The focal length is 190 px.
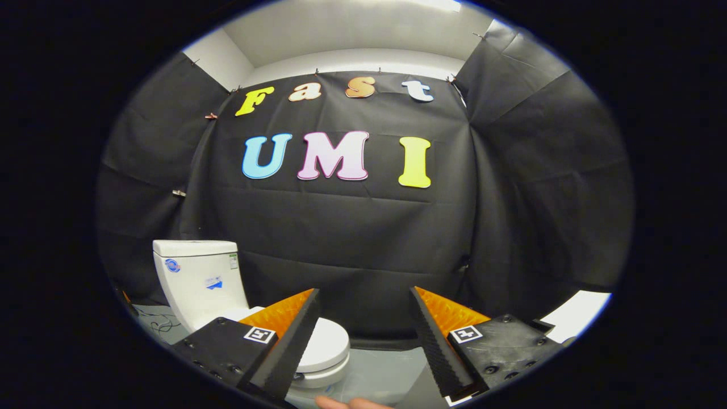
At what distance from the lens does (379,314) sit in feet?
2.420

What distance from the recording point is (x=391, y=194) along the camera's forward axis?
0.860 meters

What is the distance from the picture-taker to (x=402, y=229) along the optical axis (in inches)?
32.39

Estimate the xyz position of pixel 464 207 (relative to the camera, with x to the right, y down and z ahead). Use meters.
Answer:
(0.475, -0.025, 0.835)

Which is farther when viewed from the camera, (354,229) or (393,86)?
(393,86)

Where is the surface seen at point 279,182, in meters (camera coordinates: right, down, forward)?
(-0.466, -0.181, 0.893)

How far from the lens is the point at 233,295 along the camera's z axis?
0.486m

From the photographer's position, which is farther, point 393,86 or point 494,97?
point 393,86

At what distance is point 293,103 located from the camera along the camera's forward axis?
3.380ft

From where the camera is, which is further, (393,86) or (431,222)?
(393,86)

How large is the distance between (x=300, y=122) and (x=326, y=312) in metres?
1.229

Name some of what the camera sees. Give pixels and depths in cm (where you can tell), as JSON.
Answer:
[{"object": "pale grey floor", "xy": [386, 369]}, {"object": "toilet lid", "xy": [329, 341]}, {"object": "white toilet", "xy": [216, 295]}, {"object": "black cloth wall", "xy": [363, 250], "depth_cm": 80.8}]

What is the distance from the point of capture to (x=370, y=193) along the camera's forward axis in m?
0.863

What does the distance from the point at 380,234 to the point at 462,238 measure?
1.294 ft

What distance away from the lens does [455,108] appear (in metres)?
0.980

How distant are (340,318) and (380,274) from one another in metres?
0.327

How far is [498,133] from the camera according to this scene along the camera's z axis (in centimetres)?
67.2

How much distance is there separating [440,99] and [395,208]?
0.973 meters
